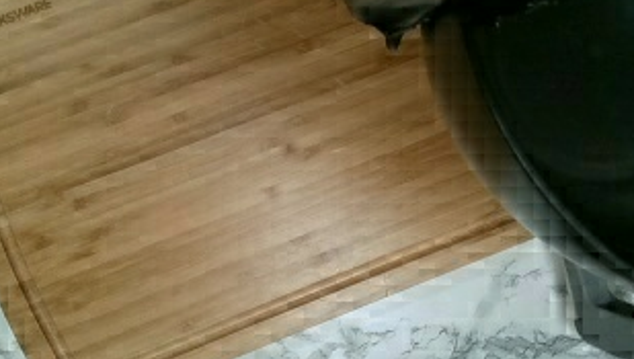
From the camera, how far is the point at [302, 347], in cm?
42.0 cm
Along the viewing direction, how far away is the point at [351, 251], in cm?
40.7 cm
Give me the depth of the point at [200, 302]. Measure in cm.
40.3 cm
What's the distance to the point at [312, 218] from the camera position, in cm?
40.6 cm
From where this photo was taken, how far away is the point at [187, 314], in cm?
40.2 cm
